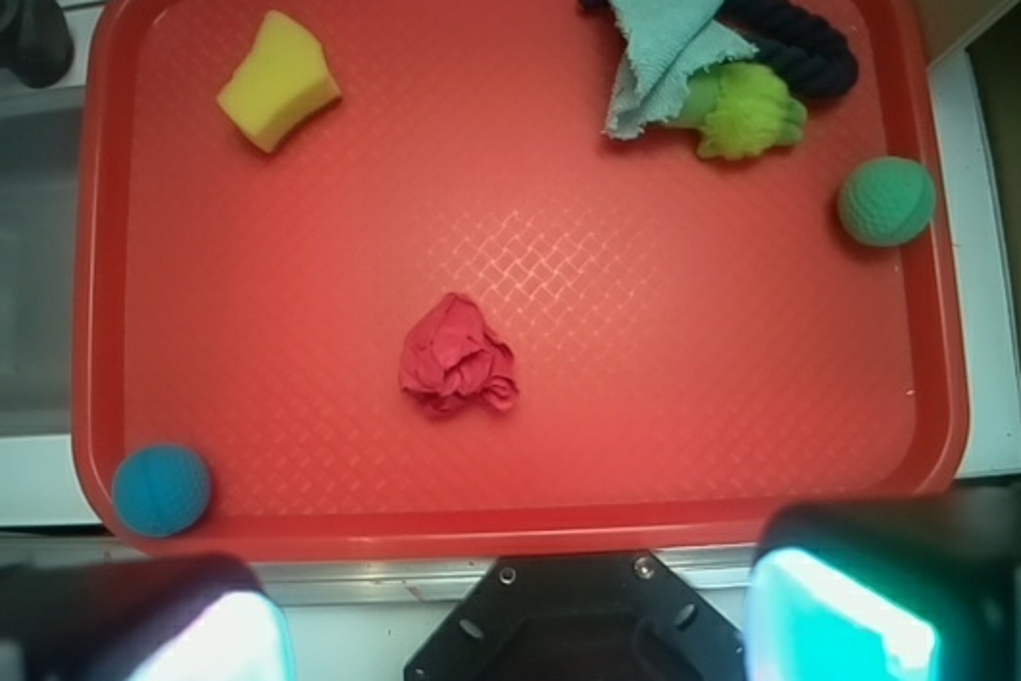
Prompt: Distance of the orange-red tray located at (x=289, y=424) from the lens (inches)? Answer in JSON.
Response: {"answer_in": 11.5}

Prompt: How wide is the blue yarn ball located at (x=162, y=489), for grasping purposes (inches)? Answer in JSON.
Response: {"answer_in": 1.6}

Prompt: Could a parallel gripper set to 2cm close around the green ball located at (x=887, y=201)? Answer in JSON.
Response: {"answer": false}

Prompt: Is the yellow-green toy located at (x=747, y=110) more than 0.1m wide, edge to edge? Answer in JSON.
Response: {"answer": false}

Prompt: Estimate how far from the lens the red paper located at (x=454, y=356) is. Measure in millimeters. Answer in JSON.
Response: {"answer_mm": 254}

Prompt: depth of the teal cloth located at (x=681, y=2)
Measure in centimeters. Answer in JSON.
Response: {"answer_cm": 27.1}

